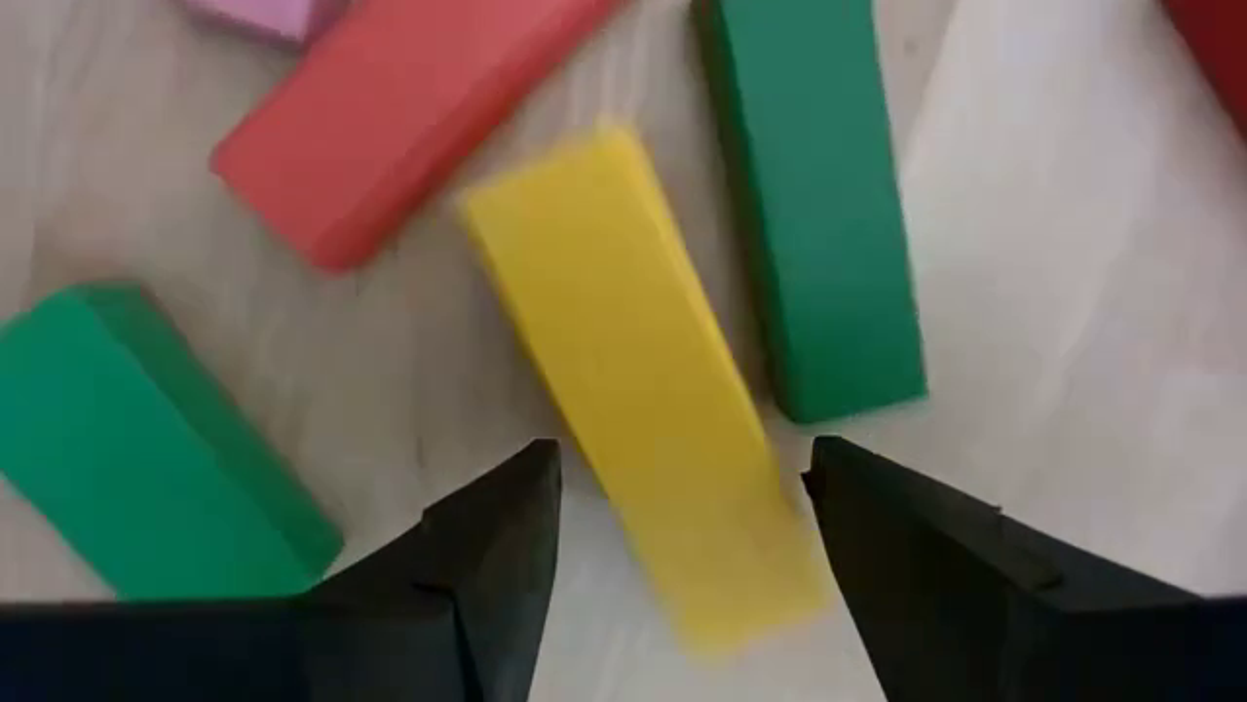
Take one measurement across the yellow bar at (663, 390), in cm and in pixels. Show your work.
True size ~ 2.7 cm
Edges: (573, 435), (730, 357)
Size in the image = sqrt((730 - 573)**2 + (435 - 357)**2) = 175 px
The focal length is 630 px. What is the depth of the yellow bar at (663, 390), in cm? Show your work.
Distance = focal length * true size / size in the image = 630 * 2.7 / 175 = 9.7 cm
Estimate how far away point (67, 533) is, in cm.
10.1
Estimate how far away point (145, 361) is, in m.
0.099
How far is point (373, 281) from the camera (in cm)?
11.2
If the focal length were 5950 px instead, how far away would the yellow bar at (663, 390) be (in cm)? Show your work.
Distance = focal length * true size / size in the image = 5950 * 2.7 / 175 = 91.8 cm
